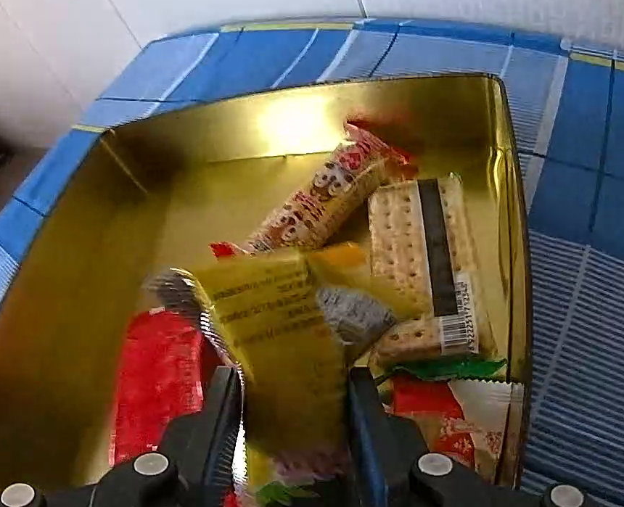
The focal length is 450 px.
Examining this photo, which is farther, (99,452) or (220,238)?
(220,238)

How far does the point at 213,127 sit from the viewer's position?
0.284 m

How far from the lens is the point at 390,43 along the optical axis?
0.330 meters

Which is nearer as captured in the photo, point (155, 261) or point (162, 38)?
point (155, 261)

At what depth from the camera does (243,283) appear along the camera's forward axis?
0.390 feet

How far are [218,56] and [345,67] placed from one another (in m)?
0.159

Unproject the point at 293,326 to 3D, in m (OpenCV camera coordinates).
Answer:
(-0.005, 0.019, 0.114)

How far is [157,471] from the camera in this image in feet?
0.240

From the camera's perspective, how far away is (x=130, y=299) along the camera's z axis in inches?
10.50

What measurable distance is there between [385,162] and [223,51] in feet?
0.905

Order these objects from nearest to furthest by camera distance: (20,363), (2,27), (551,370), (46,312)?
(551,370)
(20,363)
(46,312)
(2,27)

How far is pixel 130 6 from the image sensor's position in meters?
0.531

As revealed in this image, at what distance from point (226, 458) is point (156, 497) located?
0.021m

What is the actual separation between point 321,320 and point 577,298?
13.3 centimetres

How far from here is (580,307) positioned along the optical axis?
17.4cm

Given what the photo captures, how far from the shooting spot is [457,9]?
0.333 metres

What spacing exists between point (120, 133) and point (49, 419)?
208mm

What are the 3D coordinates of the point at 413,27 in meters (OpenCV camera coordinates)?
(0.088, -0.190, 0.336)

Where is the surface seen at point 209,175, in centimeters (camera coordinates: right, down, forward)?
(-7.3, -5.5, 30.8)

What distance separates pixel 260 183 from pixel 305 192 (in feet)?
0.218

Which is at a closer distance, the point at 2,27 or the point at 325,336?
the point at 325,336

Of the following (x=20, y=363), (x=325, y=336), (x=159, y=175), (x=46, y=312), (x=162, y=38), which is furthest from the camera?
(x=162, y=38)

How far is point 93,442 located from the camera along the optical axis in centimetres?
21.5
